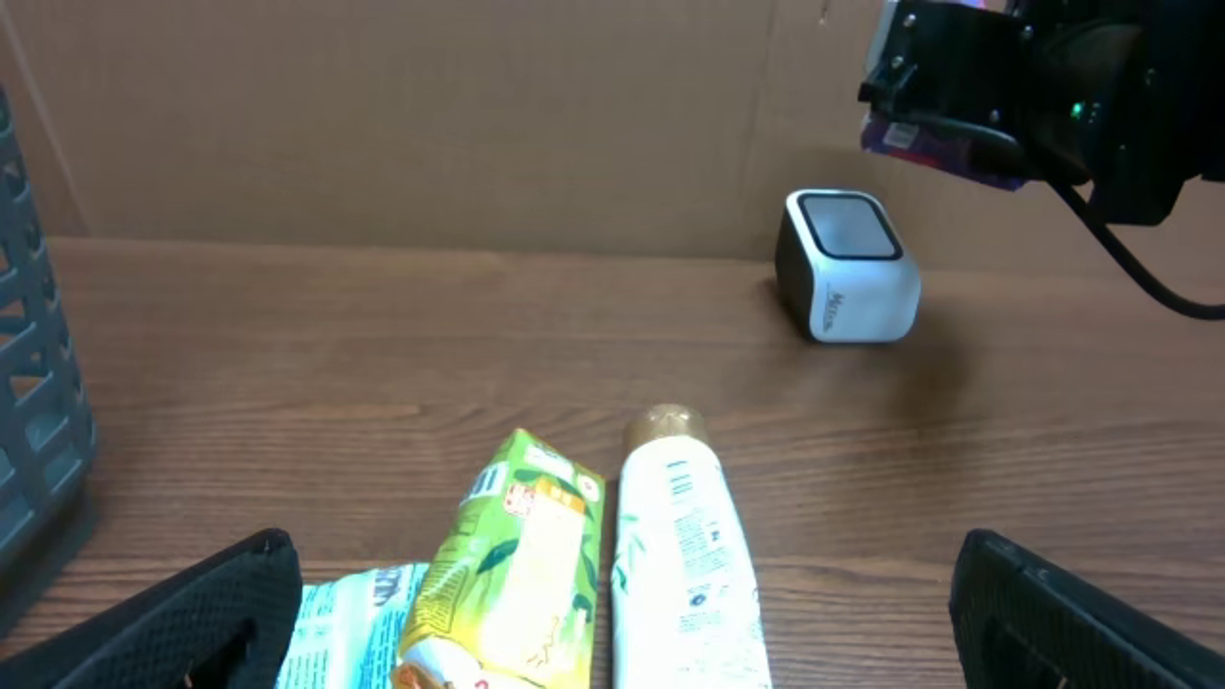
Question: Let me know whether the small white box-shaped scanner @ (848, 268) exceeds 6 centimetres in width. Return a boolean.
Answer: True

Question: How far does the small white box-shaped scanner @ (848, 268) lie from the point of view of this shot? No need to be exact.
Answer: 0.48 metres.

